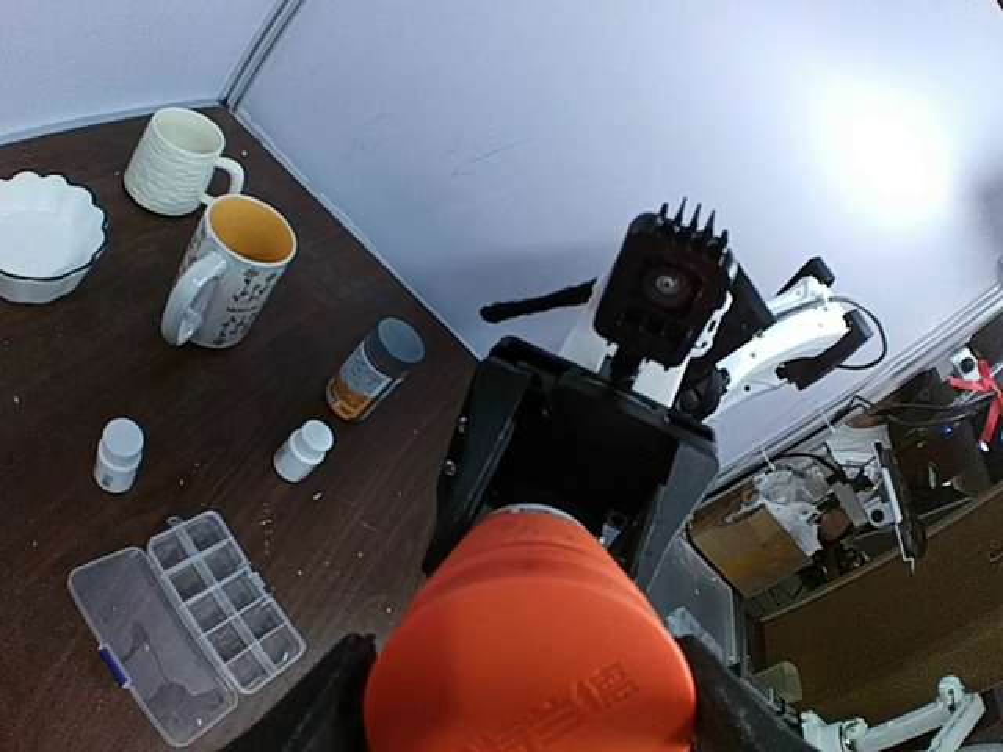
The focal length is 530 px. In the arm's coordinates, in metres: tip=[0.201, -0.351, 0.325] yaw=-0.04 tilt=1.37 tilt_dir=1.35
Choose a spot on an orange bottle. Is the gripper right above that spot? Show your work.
Orange bottle: pixel (530, 649)
Spot straight below the gripper: (521, 665)
Gap right in the picture ≈ -0.015 m
Gap up in the picture ≈ -0.007 m (as if seen from straight overhead; perspective puts the point's pixel above the landing spot)
Picture right, in the arm's axes = (cos(yaw), sin(yaw)) = (cos(-0.04), sin(-0.04)) = (0.999, -0.040)
Picture up, in the arm's axes = (-sin(yaw), cos(yaw)) = (0.040, 0.999)
Move = gap right * picture right + gap up * picture up = -0.015 * (0.999, -0.040) + (-0.007) * (0.040, 0.999) = (-0.015, -0.006) m
New position = tip + move = (0.201, -0.351) + (-0.015, -0.006) = (0.186, -0.357) m
Length of the move = sqrt((-0.015)^2 + (-0.006)^2) = 0.016 m
Lined up (within 0.02 m)? 0.016 < 0.02, so yes
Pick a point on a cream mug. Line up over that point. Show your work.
Cream mug: pixel (210, 317)
Spot straight below the gripper: (521, 665)
Gap right in the picture ≈ -0.132 m
Gap up in the picture ≈ 0.309 m
Picture right, in the arm's axes = (cos(yaw), sin(yaw)) = (cos(-0.04), sin(-0.04)) = (0.999, -0.040)
Picture up, in the arm's axes = (-sin(yaw), cos(yaw)) = (0.040, 0.999)
Move = gap right * picture right + gap up * picture up = -0.132 * (0.999, -0.040) + 0.309 * (0.040, 0.999) = (-0.120, 0.314) m
New position = tip + move = (0.201, -0.351) + (-0.120, 0.314) = (0.081, -0.037) m
Length of the move = sqrt((-0.120)^2 + 0.314^2) = 0.336 m
Lined up to begin with (within 0.02 m)? 0.336 >= 0.02, so no
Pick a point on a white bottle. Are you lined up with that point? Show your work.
White bottle: pixel (311, 442)
Spot straight below the gripper: (521, 665)
Gap right in the picture ≈ -0.005 m
Gap up in the picture ≈ 0.242 m
Picture right, in the arm's axes = (cos(yaw), sin(yaw)) = (cos(-0.04), sin(-0.04)) = (0.999, -0.040)
Picture up, in the arm's axes = (-sin(yaw), cos(yaw)) = (0.040, 0.999)
Move = gap right * picture right + gap up * picture up = -0.005 * (0.999, -0.040) + 0.242 * (0.040, 0.999) = (0.005, 0.242) m
New position = tip + move = (0.201, -0.351) + (0.005, 0.242) = (0.206, -0.109) m
Length of the move = sqrt(0.005^2 + 0.242^2) = 0.242 m
Lined up (within 0.02 m)? 0.242 >= 0.02, so no
